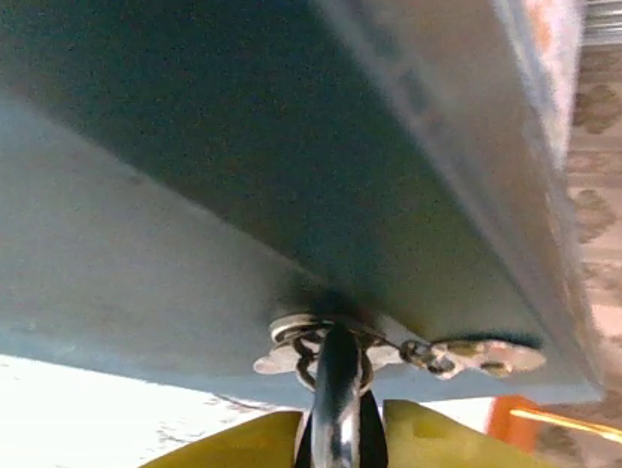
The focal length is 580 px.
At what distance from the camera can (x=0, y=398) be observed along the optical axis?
12.5 cm

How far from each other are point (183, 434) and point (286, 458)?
0.355ft

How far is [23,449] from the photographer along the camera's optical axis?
0.130 metres

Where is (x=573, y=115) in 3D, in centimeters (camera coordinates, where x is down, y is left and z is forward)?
(-15.2, -33.8, 73.0)

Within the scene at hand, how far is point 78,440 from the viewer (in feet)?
0.467

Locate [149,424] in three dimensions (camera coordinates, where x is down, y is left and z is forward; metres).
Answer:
(0.052, 0.044, 0.161)

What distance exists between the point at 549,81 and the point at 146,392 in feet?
1.714

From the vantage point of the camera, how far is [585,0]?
69.7cm

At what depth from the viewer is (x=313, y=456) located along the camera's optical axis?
6.9cm

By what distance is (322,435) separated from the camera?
0.068 metres

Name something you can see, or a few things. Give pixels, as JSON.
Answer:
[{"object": "metal shackle", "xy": [334, 380]}]

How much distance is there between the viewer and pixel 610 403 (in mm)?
622

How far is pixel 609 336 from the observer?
2.104ft
